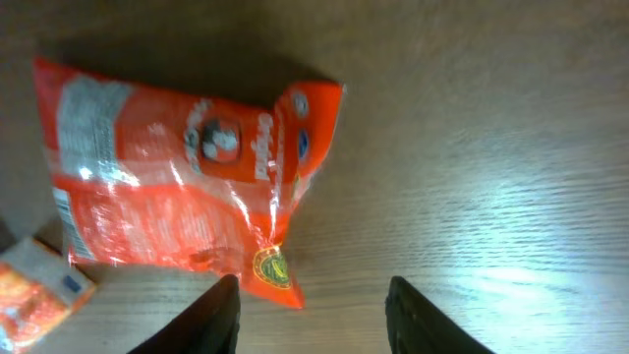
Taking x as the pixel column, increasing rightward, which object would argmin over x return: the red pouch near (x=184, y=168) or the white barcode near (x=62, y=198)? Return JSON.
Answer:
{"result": "the white barcode"}
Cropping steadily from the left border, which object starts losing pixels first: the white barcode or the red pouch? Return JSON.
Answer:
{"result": "the white barcode"}
